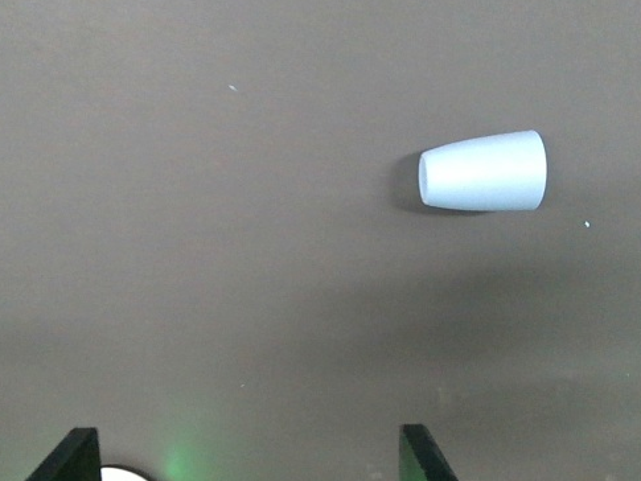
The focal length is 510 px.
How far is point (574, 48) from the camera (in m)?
0.500
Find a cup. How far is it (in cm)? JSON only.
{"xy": [496, 173], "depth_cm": 47.9}
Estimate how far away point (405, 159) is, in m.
0.540
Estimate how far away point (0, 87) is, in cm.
50.7
